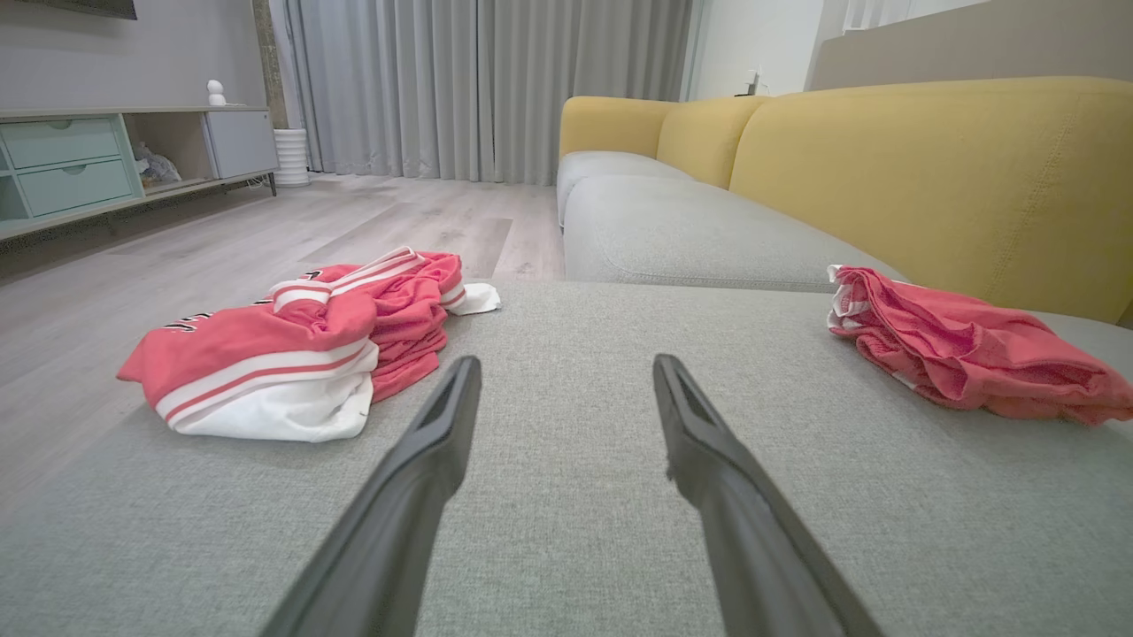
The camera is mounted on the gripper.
point-to-point distance the crumpled garment near (301, 355)–the low cabinet near (88, 167) (inches):
85.3
closer: the low cabinet near (88, 167) or the crumpled garment near (301, 355):
crumpled garment
length estimate for the crumpled garment near (301, 355) (inches):
9.9
